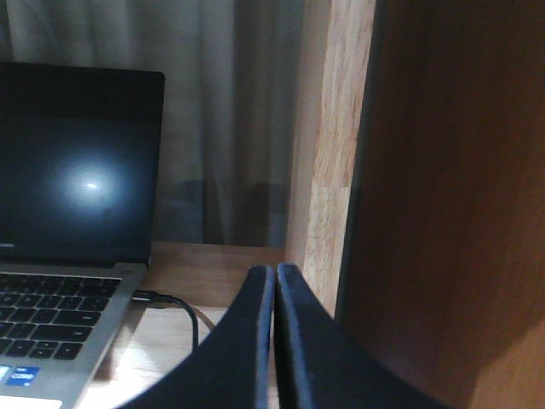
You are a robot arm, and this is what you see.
**Looking at the gripper, is the black keyboard off to its left or its right?**
Left!

**How far is the black keyboard beyond where the jaws currently end, along the gripper axis? (Unit: centimeters)**
Still 20.2 centimetres.

**Measure how far the black keyboard sits above or below the gripper's centerline in the wrist view. (Unit: centimeters)**
Just 15.6 centimetres down.

